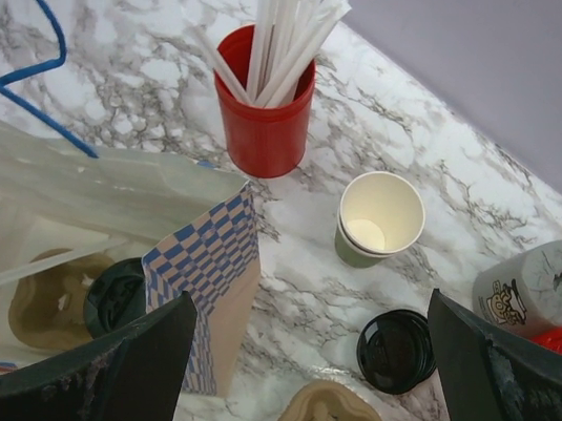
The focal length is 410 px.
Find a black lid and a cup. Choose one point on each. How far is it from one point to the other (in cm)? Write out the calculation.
Black lid: at (395, 358), depth ≈ 49.0 cm
Cup: at (265, 138), depth ≈ 45.2 cm
Difference across the image ≈ 29.2 cm
Depth difference = 49.0 - 45.2 = 3.8 cm
Straight-line distance = sqrt(difference across the image^2 + depth difference^2) = sqrt(29.2^2 + 3.8^2) = 29.4 cm
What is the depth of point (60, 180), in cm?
30.6
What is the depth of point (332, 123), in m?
0.586
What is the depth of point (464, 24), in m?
0.515
